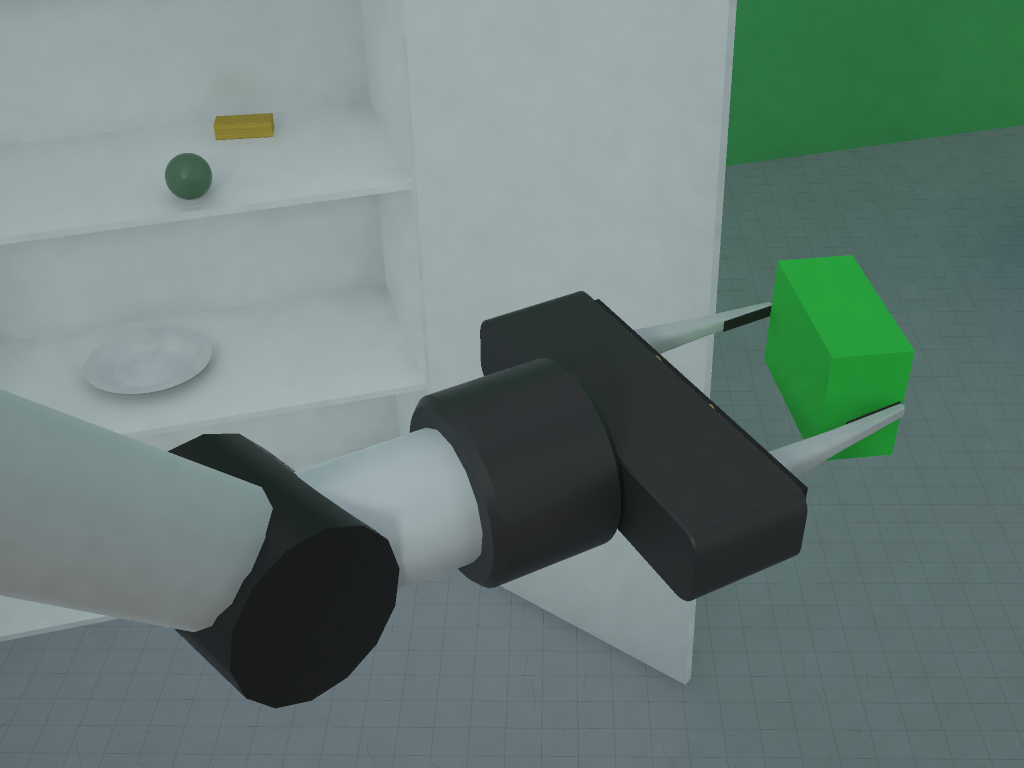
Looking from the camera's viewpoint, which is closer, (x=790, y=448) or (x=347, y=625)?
(x=347, y=625)

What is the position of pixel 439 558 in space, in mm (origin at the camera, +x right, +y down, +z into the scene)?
(-24, 57, 431)

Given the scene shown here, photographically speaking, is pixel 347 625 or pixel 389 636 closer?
pixel 347 625

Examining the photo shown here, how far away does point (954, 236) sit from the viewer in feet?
9.24

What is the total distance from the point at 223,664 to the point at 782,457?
7.94 inches

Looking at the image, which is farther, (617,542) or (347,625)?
(617,542)

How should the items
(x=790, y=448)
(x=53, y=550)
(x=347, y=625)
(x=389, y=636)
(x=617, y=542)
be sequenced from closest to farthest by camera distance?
1. (x=53, y=550)
2. (x=347, y=625)
3. (x=790, y=448)
4. (x=617, y=542)
5. (x=389, y=636)

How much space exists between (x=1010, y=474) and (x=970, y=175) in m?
1.19

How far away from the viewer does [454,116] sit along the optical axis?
1.55m

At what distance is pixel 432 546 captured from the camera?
0.43 meters

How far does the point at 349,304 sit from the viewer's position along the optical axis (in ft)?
6.56

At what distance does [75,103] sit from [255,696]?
5.080 feet

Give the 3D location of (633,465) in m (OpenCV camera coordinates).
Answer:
(0.041, 0.027, 0.441)

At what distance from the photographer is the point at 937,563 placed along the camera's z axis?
1.93 m

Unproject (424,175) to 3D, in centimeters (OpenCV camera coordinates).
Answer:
(-10.8, -25.8, 163.0)

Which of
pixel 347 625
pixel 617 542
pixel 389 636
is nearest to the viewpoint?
pixel 347 625

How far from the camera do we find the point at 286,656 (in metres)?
0.40

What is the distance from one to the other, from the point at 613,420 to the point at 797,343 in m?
0.10

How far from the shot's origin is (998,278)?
265.6cm

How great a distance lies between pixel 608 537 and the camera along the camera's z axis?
457 mm

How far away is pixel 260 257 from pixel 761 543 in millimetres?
1627

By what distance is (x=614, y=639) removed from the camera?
1.79 m

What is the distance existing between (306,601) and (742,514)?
14.1 centimetres
